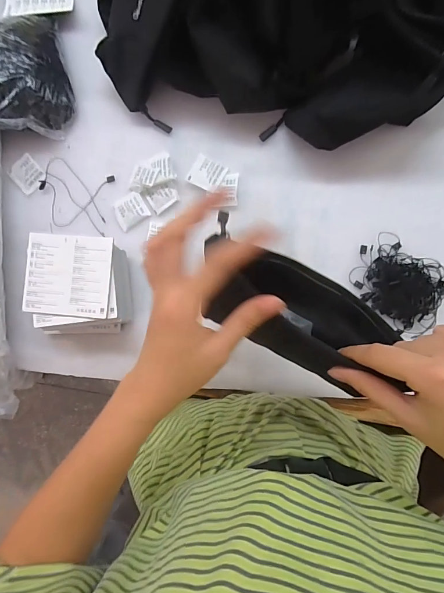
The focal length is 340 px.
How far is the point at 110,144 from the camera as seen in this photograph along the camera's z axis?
0.451m

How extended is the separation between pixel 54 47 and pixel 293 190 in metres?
0.358

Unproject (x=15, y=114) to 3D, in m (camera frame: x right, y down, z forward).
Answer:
(-0.251, -0.220, 0.420)

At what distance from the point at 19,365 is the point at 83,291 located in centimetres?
15.6

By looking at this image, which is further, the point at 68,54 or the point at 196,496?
the point at 68,54

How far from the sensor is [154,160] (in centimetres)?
43.9

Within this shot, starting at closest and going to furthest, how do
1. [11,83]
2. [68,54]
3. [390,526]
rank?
1. [390,526]
2. [11,83]
3. [68,54]

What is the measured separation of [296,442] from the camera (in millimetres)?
329

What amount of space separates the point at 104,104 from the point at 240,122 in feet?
0.588

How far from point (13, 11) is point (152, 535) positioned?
25.28 inches

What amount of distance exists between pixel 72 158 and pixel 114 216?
10.1 centimetres

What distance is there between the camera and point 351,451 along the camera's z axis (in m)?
0.329

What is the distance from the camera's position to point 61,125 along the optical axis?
0.453 meters

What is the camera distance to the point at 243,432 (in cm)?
33.7

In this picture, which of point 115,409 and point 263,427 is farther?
point 263,427

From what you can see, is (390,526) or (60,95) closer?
(390,526)

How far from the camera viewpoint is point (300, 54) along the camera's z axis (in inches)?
14.92

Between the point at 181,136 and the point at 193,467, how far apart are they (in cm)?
38.6

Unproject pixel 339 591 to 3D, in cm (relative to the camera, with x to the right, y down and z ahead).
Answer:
(6.7, 16.9, 19.6)

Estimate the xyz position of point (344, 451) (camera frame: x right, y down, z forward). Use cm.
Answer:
(11.7, 14.9, 33.0)

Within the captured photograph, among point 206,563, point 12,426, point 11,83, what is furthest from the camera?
point 12,426

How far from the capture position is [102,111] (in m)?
0.450

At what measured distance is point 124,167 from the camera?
448mm
